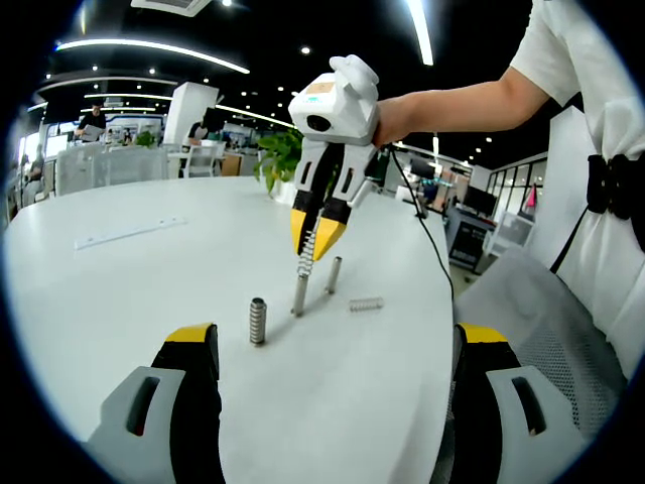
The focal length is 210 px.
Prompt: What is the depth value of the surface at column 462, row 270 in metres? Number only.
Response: 2.52

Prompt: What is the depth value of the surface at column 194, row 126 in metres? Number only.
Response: 3.33

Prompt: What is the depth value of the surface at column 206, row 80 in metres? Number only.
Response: 3.79

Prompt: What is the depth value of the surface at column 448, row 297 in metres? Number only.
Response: 0.37

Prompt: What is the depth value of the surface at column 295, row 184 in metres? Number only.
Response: 0.23

